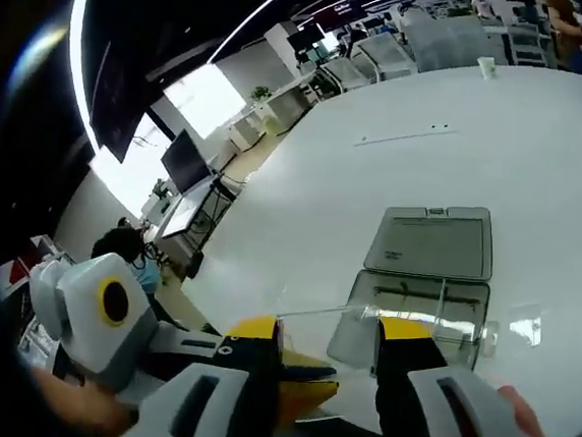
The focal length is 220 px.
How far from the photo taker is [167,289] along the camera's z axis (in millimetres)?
2733

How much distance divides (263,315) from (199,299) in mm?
270

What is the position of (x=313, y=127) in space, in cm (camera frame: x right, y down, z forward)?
(9.0, -39.0, 86.1)

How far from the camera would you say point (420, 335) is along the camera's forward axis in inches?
2.90

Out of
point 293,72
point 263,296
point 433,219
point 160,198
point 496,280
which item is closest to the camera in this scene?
point 496,280

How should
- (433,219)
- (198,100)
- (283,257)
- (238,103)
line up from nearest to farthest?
(433,219) < (283,257) < (198,100) < (238,103)

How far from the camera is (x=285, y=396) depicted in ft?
0.270

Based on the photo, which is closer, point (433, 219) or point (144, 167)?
point (433, 219)

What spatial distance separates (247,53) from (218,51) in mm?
941

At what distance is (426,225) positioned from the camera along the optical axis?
25.9 cm

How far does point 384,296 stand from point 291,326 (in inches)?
6.06

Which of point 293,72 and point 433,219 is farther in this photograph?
point 293,72

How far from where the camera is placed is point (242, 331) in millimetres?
82

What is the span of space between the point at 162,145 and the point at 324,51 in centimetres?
354.2

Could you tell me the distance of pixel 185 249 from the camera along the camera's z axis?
6.432ft

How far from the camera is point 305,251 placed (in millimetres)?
407

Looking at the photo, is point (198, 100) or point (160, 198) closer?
point (160, 198)

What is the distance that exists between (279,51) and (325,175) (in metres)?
6.263

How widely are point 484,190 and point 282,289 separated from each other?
39.4cm

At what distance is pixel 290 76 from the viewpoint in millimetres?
5323

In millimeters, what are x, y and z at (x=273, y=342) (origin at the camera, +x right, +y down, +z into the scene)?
(-9, 49, 76)

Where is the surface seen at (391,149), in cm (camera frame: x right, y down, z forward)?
(23.4, -16.8, 45.1)

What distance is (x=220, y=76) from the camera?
4.286 meters
